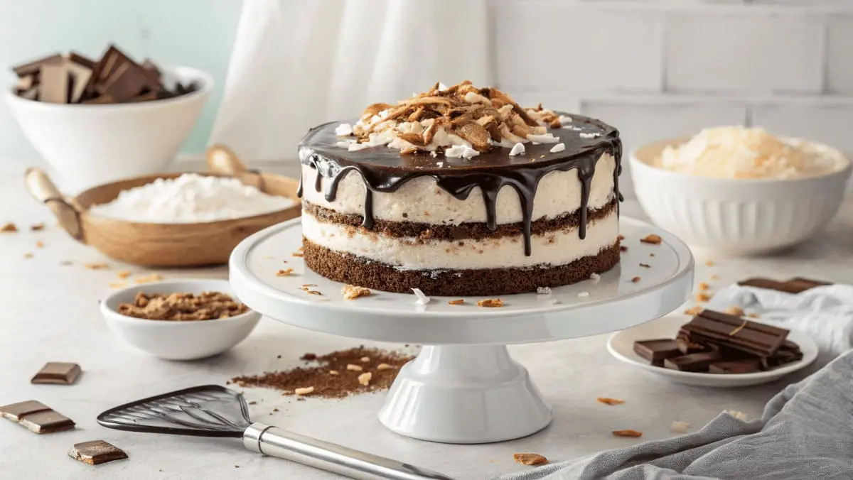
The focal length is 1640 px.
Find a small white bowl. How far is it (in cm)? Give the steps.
Position in the image: (694, 378)
Opposite edges: (607, 344), (814, 361)
Apparent size = sqrt((814 - 607)^2 + (361 - 344)^2) = 208 px
Actual size ≈ 14.1 cm
Distance from the camera = focal length * actual size / apparent size = 1640 * 14.1 / 208 = 111.2 cm
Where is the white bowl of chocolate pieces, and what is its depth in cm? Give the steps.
Position in the image: (713, 348)
Opposite edges: (607, 345), (817, 352)
Apparent size = sqrt((817 - 607)^2 + (352 - 345)^2) = 210 px
Actual size ≈ 14.0 cm
Distance from the camera = focal length * actual size / apparent size = 1640 * 14.0 / 210 = 109.3 cm
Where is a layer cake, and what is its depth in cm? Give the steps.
Position in the image: (460, 194)
Opposite edges: (299, 194), (619, 197)
Apparent size = sqrt((619 - 299)^2 + (197 - 194)^2) = 320 px
Actual size ≈ 18.9 cm
Distance from the camera = focal length * actual size / apparent size = 1640 * 18.9 / 320 = 96.9 cm
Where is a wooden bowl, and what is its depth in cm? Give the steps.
Position in the image: (163, 235)
Opposite edges: (38, 199), (298, 215)
Apparent size = sqrt((298 - 38)^2 + (215 - 199)^2) = 260 px
Actual size ≈ 21.0 cm
Distance from the camera = focal length * actual size / apparent size = 1640 * 21.0 / 260 = 132.5 cm
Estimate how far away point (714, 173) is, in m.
1.33
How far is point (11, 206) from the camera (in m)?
1.57
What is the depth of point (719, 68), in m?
1.56
